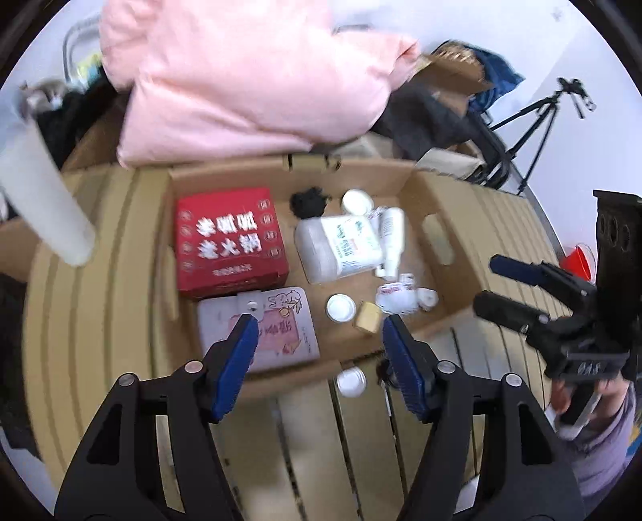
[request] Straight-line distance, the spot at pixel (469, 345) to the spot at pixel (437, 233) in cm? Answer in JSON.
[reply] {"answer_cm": 16.2}
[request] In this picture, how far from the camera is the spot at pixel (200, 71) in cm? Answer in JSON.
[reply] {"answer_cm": 18.7}
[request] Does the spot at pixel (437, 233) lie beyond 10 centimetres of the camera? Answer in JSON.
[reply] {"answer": true}
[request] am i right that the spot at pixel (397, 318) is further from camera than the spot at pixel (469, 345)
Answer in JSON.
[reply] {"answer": false}
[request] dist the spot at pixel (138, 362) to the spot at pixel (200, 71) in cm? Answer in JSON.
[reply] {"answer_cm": 30.6}
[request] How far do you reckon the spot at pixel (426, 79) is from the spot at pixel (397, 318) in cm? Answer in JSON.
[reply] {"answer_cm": 56.6}
